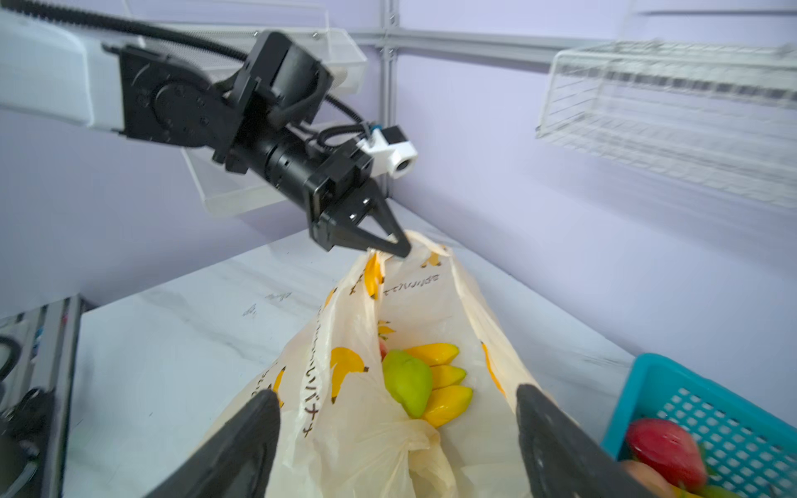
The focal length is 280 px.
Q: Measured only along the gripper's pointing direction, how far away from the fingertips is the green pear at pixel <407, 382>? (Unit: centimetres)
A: 15.6 cm
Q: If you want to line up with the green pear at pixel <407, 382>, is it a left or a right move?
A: right
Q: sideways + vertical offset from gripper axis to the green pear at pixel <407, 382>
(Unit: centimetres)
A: right 1.9 cm, down 19.4 cm
